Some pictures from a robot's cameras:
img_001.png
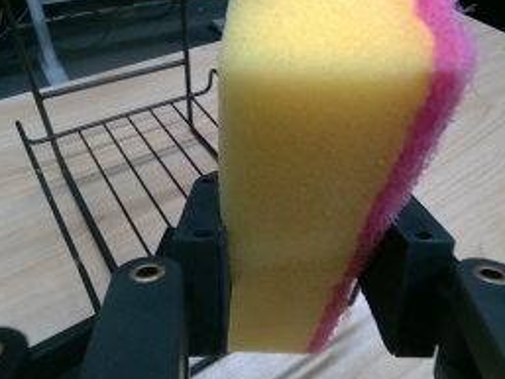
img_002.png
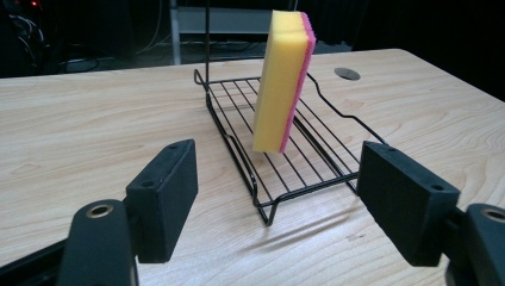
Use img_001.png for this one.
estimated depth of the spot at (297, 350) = 10.8 centimeters.
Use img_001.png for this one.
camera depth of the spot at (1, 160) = 31.8 centimeters.
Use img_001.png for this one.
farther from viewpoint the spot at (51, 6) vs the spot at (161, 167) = The spot at (51, 6).
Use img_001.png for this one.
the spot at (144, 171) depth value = 31.8 centimeters.
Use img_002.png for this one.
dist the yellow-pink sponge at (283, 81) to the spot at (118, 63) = 174.3 centimeters.
